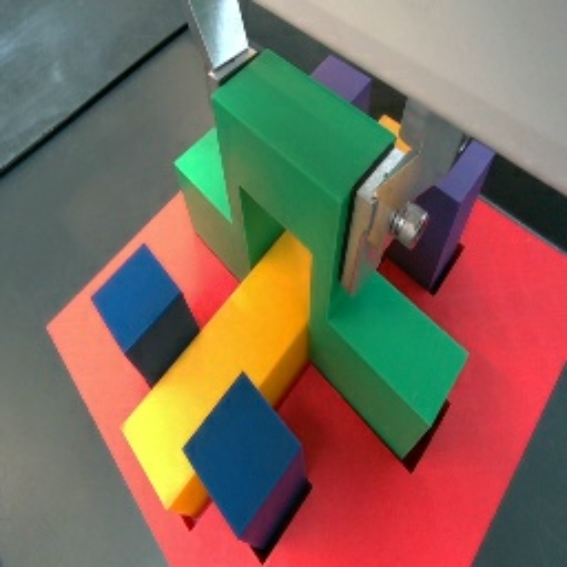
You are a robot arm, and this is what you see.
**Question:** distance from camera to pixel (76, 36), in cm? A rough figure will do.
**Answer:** 38

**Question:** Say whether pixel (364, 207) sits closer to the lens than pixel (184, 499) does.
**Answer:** yep

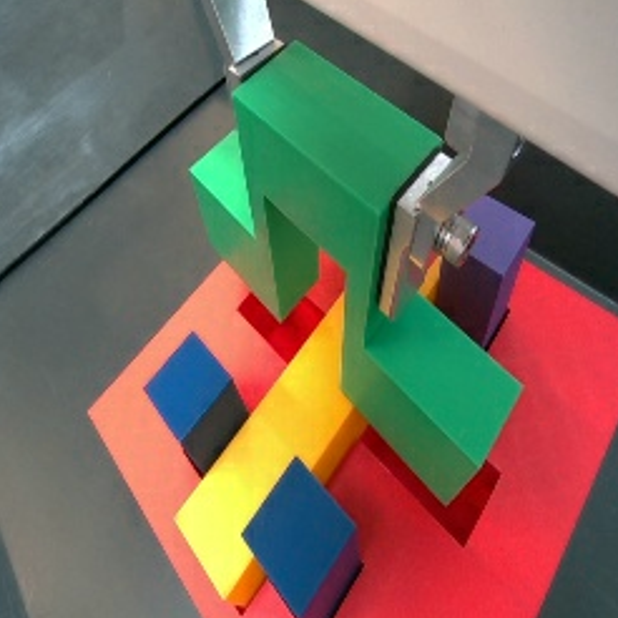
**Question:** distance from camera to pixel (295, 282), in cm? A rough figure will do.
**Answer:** 20

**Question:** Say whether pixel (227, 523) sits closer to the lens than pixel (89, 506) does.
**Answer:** yep

